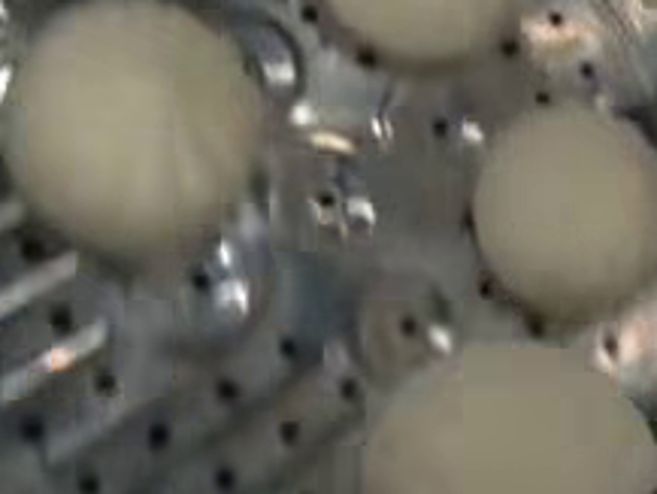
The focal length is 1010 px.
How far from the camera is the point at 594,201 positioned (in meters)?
0.30

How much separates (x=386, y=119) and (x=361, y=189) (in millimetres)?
27

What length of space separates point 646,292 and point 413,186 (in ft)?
0.29

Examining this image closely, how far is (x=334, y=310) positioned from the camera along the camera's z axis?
13.11 inches

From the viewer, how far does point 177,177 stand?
28.6cm

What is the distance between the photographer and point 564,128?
1.042 ft

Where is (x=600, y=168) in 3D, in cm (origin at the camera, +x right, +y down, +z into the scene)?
(8.6, -2.5, 30.7)

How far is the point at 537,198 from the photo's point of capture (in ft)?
1.01

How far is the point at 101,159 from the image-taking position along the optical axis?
0.28m

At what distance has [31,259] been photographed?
316 millimetres

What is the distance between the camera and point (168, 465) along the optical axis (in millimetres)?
312

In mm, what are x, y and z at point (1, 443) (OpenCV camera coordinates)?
(-92, 57, 301)

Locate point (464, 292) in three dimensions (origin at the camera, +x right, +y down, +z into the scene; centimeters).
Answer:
(4.7, 1.6, 34.2)

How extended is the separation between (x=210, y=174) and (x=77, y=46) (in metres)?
0.05

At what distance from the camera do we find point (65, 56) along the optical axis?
28.7 centimetres

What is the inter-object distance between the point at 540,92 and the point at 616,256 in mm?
83
